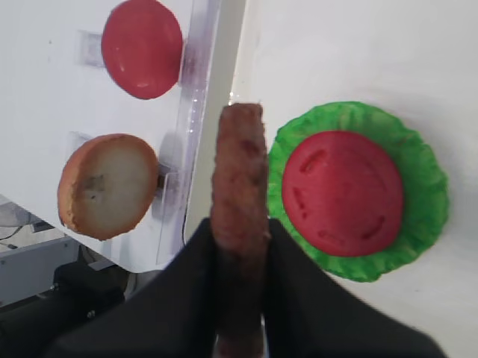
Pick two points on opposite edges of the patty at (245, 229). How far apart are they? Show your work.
Physical span ≈ 1.6 cm
Edges: (212, 231), (268, 229)
Span in pixels = √((268 - 212)² + (231 - 229)²) = 56 px
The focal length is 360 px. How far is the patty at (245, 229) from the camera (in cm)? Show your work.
Distance = focal length · physical span / span in pixels = 360 · 1.6 / 56 = 10.3 cm
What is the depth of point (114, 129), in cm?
39.4
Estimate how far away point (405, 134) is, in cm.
22.3
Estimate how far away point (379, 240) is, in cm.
22.8
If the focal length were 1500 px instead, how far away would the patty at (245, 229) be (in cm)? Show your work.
Distance = focal length · physical span / span in pixels = 1500 · 1.6 / 56 = 42.9 cm
